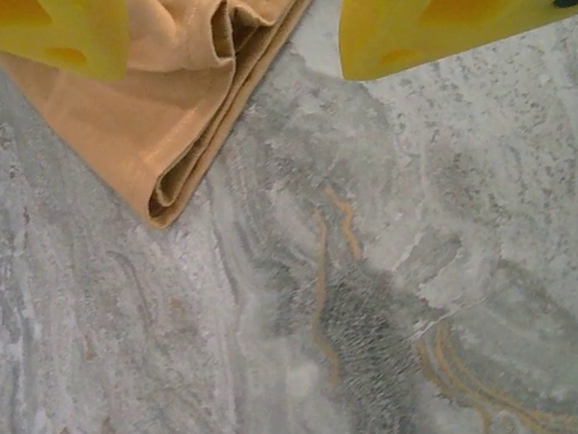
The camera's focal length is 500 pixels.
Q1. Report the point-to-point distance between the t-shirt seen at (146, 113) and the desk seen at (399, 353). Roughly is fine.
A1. Approximately 15 centimetres.

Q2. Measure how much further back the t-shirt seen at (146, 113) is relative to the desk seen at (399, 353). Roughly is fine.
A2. The t-shirt seen at (146, 113) is 6 centimetres farther back.

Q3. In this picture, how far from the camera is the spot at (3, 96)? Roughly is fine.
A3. It's about 31 centimetres away.

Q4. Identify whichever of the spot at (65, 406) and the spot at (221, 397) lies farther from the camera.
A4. It would be the spot at (65, 406).

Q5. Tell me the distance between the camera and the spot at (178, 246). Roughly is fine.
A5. Estimated at 22 centimetres.

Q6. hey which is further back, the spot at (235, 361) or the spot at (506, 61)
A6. The spot at (235, 361) sits farther back.

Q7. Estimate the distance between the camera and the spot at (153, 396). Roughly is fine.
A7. Maybe 21 centimetres.

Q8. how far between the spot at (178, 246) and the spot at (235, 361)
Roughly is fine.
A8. Looks like 6 centimetres.

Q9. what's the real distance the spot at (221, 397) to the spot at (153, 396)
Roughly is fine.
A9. My estimate is 4 centimetres.

